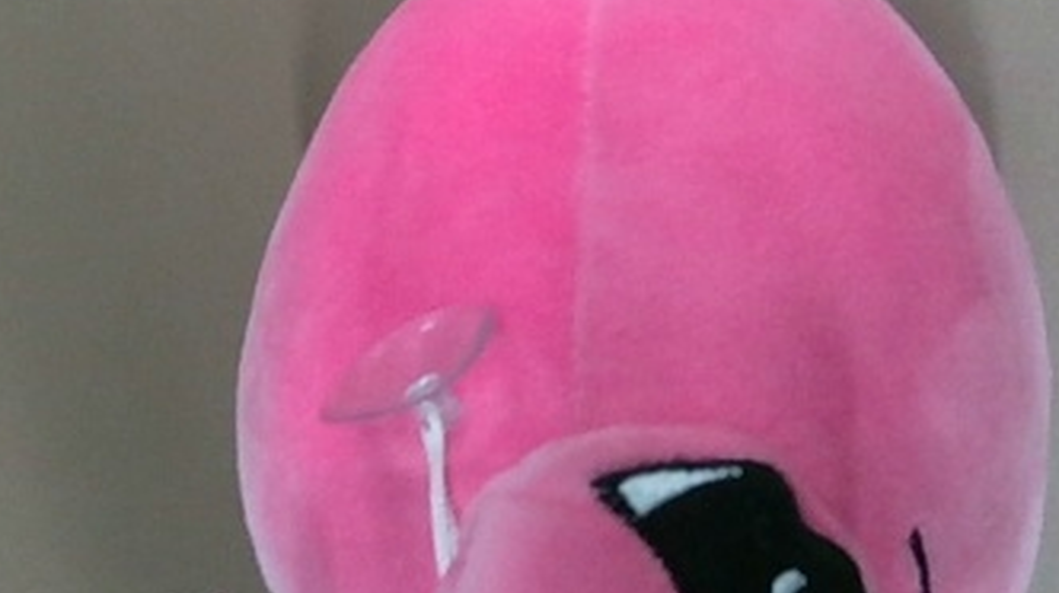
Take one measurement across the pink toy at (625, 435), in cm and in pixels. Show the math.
Real size ≈ 12.6 cm
Edges: (240, 435), (1044, 435)
Size in the image = 1044 − 240 = 804 px
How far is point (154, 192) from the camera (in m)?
0.302
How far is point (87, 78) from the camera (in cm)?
29.5
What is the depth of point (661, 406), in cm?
15.7
